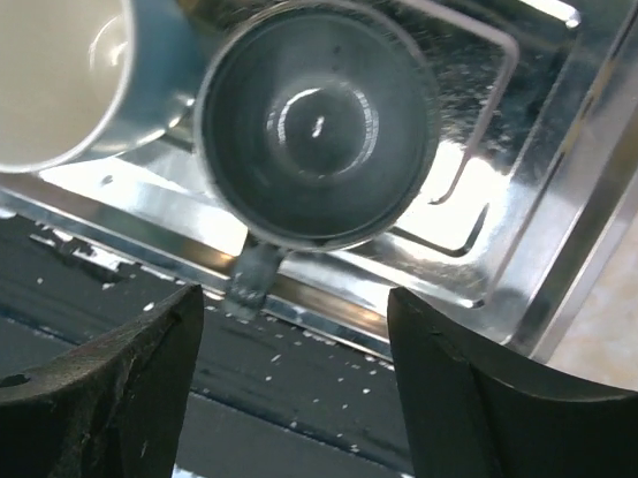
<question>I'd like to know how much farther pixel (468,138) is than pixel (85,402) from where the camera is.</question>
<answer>16.2 centimeters</answer>
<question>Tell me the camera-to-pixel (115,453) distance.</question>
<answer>7.9 centimeters</answer>
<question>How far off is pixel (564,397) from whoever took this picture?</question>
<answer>6.2 centimeters</answer>
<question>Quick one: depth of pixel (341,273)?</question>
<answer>24.6 centimeters</answer>
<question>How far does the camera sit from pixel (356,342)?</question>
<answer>25.3 centimeters</answer>
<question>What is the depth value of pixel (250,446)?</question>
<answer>26.7 centimeters</answer>
